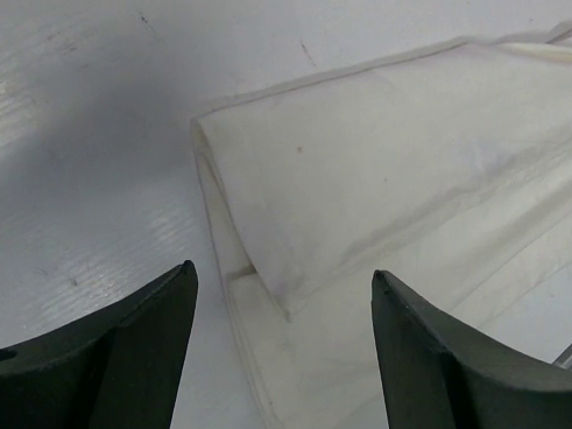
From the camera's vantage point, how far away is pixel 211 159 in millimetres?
241

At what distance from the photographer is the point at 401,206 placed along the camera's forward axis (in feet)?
0.982

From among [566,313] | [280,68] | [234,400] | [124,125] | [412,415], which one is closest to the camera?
[412,415]

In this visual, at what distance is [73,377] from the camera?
72 millimetres

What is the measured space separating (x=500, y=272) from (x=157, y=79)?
0.302 m

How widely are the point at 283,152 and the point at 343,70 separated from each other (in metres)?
0.063

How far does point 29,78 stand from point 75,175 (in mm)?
46

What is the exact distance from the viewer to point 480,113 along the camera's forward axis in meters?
0.312

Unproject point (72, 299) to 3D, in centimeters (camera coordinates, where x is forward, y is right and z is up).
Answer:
(23.5, -10.9, -4.3)

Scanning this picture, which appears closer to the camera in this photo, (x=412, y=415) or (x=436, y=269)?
(x=412, y=415)

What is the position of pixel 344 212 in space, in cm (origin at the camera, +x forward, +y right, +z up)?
(28.6, 3.7, 0.1)

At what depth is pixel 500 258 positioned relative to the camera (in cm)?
35.3

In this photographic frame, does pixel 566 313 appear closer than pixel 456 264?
No

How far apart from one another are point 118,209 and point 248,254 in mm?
76

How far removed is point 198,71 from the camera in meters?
0.237

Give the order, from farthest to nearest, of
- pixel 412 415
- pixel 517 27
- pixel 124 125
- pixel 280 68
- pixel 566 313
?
pixel 566 313 > pixel 517 27 > pixel 280 68 > pixel 124 125 > pixel 412 415

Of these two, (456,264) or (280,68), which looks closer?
(280,68)

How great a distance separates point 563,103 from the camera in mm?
342

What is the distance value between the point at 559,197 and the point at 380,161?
189mm

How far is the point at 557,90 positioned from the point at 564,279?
0.187 m

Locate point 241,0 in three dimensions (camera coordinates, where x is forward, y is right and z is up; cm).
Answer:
(23.8, -2.3, 11.1)

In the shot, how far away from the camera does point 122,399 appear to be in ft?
0.301

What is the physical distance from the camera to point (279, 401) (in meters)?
0.304
